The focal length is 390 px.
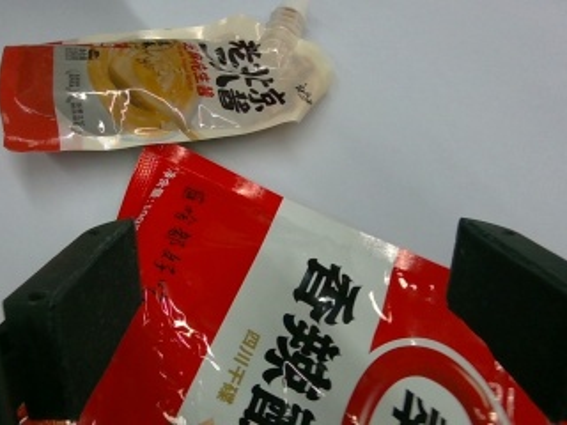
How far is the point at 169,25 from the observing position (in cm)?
22.8

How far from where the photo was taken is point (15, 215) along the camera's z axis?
0.529ft

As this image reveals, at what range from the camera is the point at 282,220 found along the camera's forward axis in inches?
6.76

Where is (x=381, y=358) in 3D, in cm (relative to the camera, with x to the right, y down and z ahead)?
(3.9, 5.8, 15.4)

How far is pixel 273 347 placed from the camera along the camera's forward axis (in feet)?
0.47

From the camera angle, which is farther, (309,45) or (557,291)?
(309,45)

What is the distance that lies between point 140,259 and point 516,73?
0.825 ft

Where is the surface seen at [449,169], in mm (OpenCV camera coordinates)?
(87, -23, 207)

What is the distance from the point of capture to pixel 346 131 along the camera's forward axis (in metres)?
0.21

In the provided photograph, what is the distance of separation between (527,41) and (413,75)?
96 millimetres

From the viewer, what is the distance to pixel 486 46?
0.26 meters

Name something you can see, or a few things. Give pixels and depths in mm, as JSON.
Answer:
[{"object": "spouted pouch", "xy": [162, 84], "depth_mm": 179}, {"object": "red packet", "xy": [312, 326], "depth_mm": 153}]

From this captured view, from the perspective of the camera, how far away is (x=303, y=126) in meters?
0.21

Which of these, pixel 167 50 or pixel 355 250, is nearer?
pixel 355 250

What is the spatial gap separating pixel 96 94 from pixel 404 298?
16.3 centimetres

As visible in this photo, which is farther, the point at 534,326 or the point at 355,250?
the point at 355,250

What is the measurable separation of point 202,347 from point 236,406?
0.02 meters

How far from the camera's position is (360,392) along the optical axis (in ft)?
0.47
